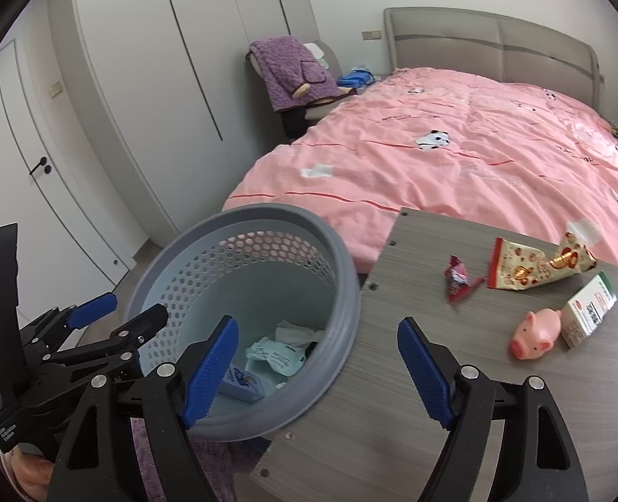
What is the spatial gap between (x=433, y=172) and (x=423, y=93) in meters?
0.799

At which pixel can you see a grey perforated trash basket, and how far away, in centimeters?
(351,282), 20.0 centimeters

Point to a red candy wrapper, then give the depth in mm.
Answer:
(457,280), 179 mm

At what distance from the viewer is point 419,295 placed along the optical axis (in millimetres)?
205

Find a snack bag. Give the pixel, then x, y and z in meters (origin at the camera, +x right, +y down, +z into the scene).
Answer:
[534, 266], at (0.207, 0.014, 0.165)

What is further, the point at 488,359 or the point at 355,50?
the point at 355,50

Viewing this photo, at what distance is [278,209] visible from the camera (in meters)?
0.293

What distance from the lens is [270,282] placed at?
1.268 feet

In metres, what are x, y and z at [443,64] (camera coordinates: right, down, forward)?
(1.010, -1.438, 1.351)

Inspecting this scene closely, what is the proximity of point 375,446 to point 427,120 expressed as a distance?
0.773m

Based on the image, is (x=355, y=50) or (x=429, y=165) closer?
(x=429, y=165)

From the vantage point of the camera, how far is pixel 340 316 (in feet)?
0.589

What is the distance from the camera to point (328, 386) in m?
0.172

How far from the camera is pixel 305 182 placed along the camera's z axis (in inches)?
20.08

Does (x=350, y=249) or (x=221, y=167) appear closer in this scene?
(x=350, y=249)

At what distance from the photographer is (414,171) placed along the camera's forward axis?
1.526ft

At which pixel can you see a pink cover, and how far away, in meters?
[464, 158], 0.459 meters

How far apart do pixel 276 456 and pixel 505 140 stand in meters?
0.789

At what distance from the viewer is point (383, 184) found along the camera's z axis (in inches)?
17.75

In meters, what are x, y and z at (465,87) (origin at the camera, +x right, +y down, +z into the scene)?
(0.853, -0.913, 0.995)

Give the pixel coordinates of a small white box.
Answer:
(588, 312)

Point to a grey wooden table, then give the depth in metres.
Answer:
(380, 397), 0.156 metres

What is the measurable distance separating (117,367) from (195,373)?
0.067 m
